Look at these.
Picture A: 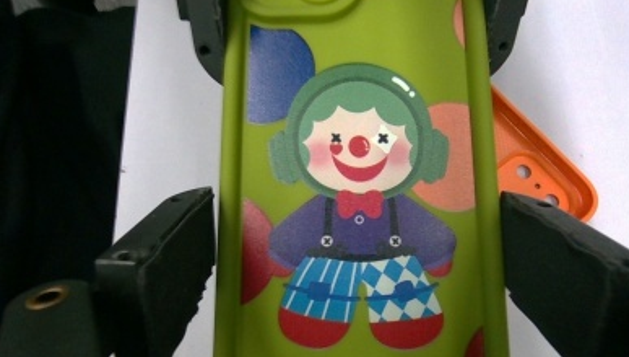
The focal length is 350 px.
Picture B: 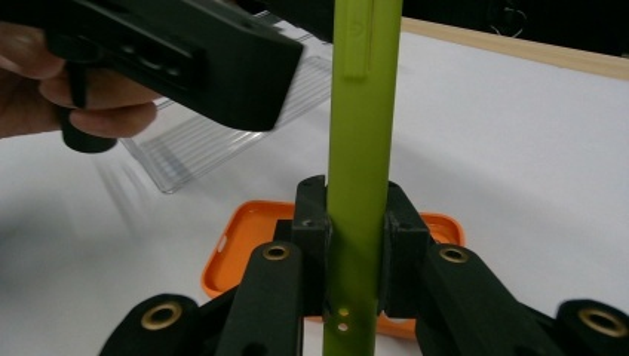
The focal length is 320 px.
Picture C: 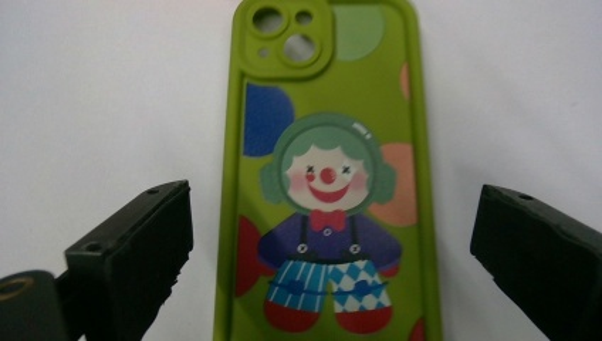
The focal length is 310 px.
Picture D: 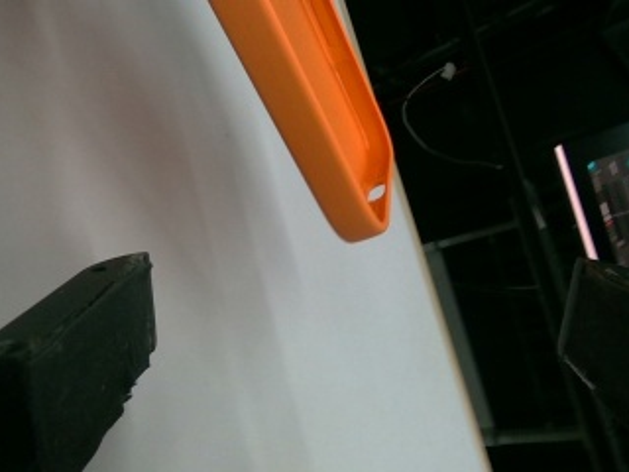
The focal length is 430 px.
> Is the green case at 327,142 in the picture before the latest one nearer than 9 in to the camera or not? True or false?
True.
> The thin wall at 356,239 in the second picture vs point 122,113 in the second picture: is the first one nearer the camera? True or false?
True.
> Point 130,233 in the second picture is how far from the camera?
Approx. 10 in.
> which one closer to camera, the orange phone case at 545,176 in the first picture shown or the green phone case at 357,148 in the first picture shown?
The green phone case.
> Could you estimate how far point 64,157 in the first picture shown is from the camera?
Approx. 10 in.
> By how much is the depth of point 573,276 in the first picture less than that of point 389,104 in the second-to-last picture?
2 in.
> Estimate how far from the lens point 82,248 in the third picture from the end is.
Approx. 10 in.
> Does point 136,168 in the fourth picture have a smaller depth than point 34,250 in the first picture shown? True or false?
True.
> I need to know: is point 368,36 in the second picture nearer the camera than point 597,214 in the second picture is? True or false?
True.
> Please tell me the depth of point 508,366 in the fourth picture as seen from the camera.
Approx. 64 in.
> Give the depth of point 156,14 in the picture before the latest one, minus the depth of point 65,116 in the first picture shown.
-5 in.
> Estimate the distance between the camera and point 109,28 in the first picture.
Approx. 11 in.
